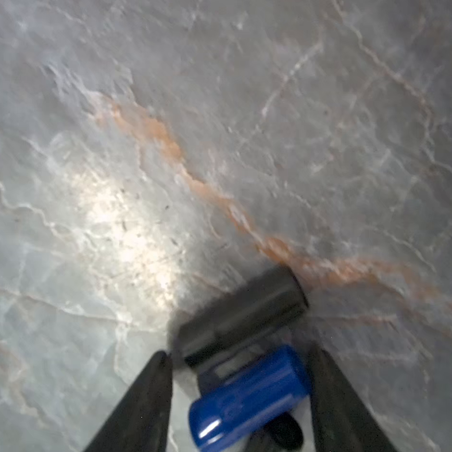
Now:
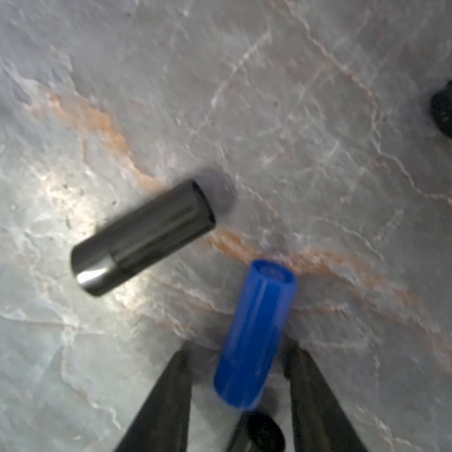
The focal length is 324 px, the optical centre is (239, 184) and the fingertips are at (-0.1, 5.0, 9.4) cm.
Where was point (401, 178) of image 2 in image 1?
out of view
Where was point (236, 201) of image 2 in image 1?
[284, 208]
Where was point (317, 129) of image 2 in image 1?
[368, 137]
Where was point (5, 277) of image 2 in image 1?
[66, 274]
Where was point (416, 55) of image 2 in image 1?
out of view
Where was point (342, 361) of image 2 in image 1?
[389, 373]
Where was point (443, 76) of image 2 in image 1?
out of view
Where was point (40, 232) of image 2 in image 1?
[99, 233]
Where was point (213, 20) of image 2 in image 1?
[265, 33]
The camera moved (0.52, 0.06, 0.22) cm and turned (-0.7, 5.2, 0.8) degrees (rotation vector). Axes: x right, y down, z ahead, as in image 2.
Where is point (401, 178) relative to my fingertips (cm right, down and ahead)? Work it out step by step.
Match in image 1: out of view, so can't triangulate
Depth by eye: about 8.7 cm
Right of the camera = (x - centre x) * depth / focal length = (401 - 239) * 8.7 / 324 = 4.3 cm
Down from the camera = (y - centre y) * depth / focal length = (178 - 184) * 8.7 / 324 = -0.2 cm
From the fingertips = (right, down, depth) - fingertips = (4.3, -0.2, 8.7) - (-0.1, 5.0, 9.4) = (4.4, -5.2, -0.7) cm
Would closing now pinch that exact spot? no
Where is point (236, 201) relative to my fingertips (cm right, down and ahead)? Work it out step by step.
Match in image 1: (284, 208)
Lens distortion: small
Without the rotation = (284, 208) rotated by (0.7, -5.2, -0.8) degrees = (255, 203)
Shift in x = 255 - 236 = 19 px
Pixels from centre = 255 - 239 = 16 px
Depth = (focal length * move right - pixels from centre * move ahead) / shift = (324 * 0.52 - 16 * 0.22) / 19 = (168.48 - 3.52) / 19 = 164.96 / 19 = 8.7 cm
Right of the camera = (x - centre x) * depth / focal length = (236 - 239) * 8.7 / 324 = -0.1 cm
Down from the camera = (y - centre y) * depth / focal length = (201 - 184) * 8.7 / 324 = 0.5 cm
From the fingertips = (right, down, depth) - fingertips = (-0.1, 0.5, 8.7) - (-0.1, 5.0, 9.4) = (0.0, -4.5, -0.7) cm
Would closing now pinch that exact spot? no
